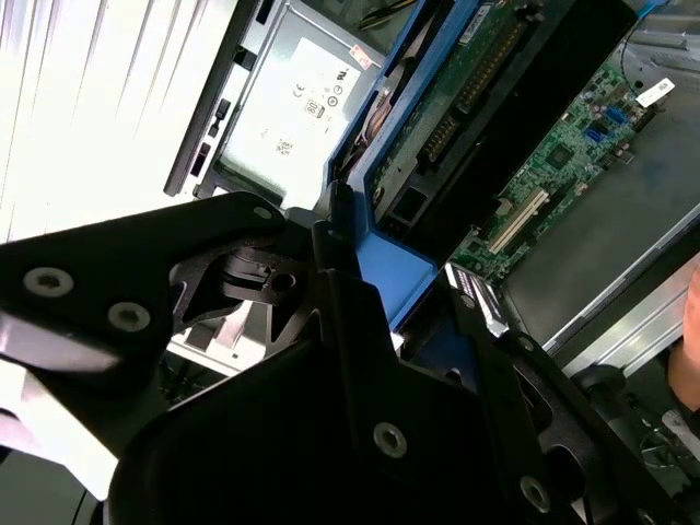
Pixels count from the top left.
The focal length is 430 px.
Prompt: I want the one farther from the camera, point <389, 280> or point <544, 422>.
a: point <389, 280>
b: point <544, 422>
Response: a

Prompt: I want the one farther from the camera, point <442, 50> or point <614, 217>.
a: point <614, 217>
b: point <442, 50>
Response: a

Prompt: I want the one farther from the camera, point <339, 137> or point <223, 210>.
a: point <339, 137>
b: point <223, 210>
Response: a

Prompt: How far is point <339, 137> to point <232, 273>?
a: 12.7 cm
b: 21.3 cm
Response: b

